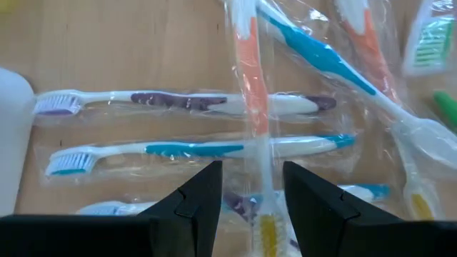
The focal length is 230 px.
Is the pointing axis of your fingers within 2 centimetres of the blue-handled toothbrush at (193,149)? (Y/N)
N.

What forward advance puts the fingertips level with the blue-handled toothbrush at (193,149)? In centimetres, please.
That'd be 2.6 centimetres.

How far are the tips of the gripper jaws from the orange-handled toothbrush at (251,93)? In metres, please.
The orange-handled toothbrush at (251,93) is 0.047 metres away.

